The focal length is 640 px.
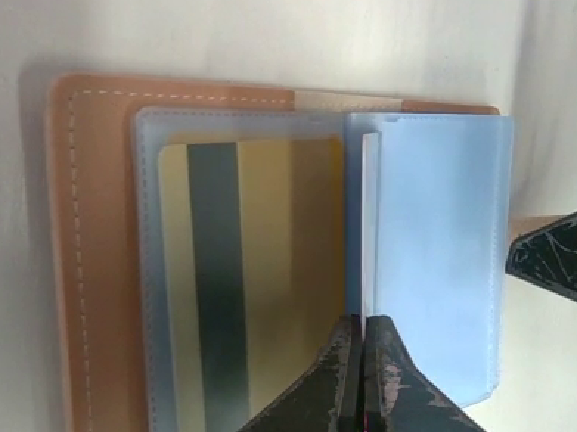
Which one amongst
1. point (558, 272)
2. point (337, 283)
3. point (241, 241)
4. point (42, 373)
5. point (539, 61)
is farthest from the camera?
point (539, 61)

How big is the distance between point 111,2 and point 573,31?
211 mm

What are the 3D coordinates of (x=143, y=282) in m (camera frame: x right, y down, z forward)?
(-0.028, 0.013, 0.130)

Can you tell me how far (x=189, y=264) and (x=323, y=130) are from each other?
4.9cm

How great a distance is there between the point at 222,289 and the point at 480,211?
0.098 meters

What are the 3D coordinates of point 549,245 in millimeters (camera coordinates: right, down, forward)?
(86, 10, 200)

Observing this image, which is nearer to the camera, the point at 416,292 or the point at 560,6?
the point at 416,292

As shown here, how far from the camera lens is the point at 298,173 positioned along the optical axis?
154 millimetres

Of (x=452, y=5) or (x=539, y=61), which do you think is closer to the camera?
(x=452, y=5)

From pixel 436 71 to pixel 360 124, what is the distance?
0.047 m

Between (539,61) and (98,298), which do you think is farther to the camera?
(539,61)

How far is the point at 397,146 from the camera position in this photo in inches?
6.97

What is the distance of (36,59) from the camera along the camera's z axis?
0.387 ft

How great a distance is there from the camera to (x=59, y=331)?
0.406ft

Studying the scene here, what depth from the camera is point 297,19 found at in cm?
15.8

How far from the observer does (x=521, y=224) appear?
0.242 meters

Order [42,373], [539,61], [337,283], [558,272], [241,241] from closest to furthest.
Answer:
1. [42,373]
2. [241,241]
3. [337,283]
4. [558,272]
5. [539,61]

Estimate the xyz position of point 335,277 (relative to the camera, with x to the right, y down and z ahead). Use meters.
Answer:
(0.013, 0.016, 0.165)

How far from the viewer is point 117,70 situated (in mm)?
128

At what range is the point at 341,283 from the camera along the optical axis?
0.546 ft

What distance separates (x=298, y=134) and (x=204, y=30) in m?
0.032

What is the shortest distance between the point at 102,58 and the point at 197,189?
30 mm

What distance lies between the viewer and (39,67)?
11.8cm
